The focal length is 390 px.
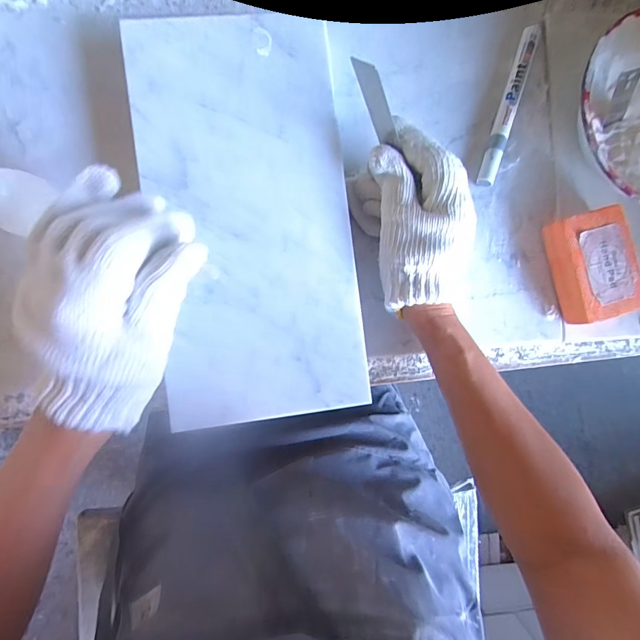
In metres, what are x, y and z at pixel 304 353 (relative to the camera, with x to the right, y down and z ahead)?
(-0.012, 0.026, 0.299)

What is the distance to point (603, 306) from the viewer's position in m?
0.328

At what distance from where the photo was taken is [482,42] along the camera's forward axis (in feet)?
1.157

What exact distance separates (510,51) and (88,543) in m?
0.698

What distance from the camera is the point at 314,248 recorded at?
0.981ft

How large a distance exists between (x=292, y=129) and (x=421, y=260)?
0.140 meters

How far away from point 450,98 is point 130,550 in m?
0.527

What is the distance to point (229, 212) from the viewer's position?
0.293 meters

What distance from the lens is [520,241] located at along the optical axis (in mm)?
356

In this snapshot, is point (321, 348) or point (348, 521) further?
point (348, 521)

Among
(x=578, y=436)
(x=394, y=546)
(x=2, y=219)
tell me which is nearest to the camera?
(x=2, y=219)

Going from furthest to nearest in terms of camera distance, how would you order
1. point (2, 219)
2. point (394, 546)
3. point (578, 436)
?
1. point (578, 436)
2. point (394, 546)
3. point (2, 219)

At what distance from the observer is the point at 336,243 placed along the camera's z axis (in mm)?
301

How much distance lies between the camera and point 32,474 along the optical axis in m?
0.228

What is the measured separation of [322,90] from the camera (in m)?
0.302

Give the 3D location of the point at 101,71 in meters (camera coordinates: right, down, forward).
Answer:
(-0.181, -0.206, 0.325)

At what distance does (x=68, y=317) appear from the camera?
0.196 m

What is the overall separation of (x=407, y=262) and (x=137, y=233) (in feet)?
0.574

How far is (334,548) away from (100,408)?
210 millimetres

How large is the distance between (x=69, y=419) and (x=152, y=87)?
0.783 feet

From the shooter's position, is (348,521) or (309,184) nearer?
(309,184)

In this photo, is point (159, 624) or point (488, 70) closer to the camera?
point (159, 624)

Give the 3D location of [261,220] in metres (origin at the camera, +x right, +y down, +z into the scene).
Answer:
(-0.044, -0.075, 0.295)
